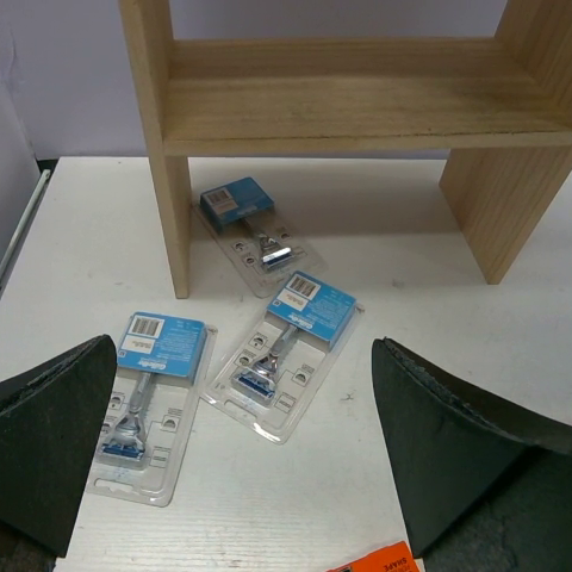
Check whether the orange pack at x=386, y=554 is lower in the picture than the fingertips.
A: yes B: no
A

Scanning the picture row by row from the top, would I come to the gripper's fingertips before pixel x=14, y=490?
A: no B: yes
B

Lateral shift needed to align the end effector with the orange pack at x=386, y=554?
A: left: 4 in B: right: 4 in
B

